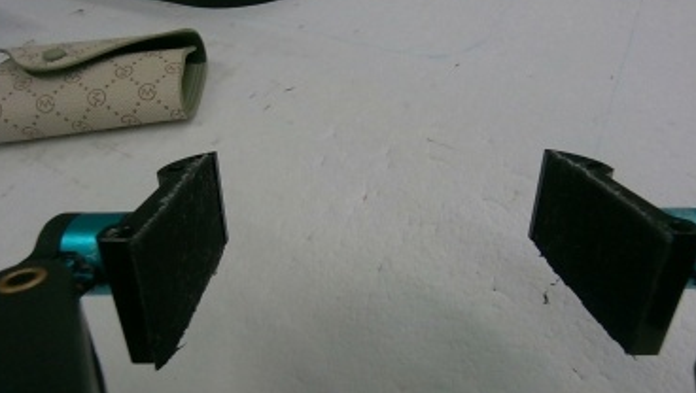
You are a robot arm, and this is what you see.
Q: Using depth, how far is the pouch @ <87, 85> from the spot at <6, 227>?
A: 7.1 cm.
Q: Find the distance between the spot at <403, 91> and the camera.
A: 20.9 cm.
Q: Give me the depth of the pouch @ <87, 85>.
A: 18.9 cm.
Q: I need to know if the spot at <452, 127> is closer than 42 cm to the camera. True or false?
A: True.
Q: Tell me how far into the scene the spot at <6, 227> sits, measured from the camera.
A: 16.2 cm.
